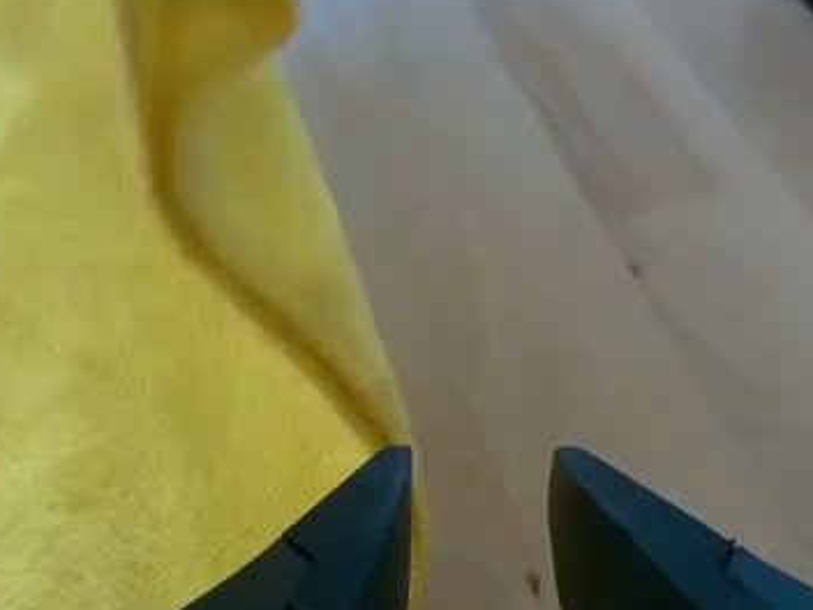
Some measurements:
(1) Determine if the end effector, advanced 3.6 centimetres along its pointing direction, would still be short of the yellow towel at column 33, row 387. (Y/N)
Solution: Y.
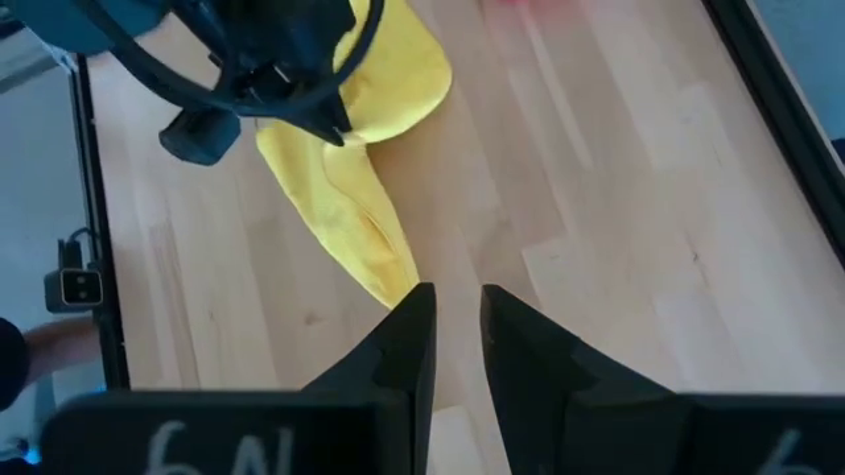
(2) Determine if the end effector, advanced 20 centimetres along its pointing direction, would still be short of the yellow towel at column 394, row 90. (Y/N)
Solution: Y.
